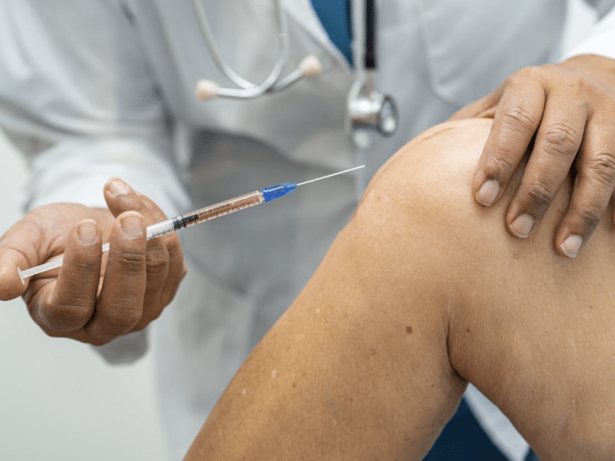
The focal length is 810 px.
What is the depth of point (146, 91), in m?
0.612
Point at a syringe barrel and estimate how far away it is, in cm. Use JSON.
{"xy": [216, 210], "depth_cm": 43.0}
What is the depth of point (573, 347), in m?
0.354
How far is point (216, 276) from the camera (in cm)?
63.5
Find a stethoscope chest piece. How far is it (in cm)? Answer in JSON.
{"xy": [369, 112], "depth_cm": 48.0}
